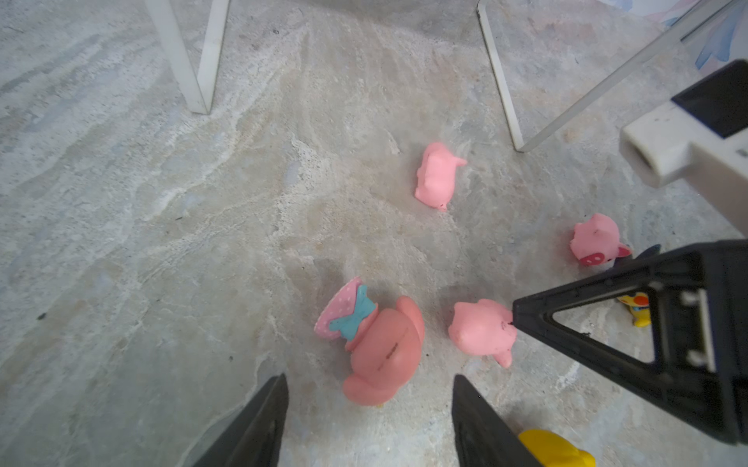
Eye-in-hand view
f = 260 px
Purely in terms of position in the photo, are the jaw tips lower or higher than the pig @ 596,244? Lower.
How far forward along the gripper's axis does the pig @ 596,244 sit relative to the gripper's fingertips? About 12.6 cm.
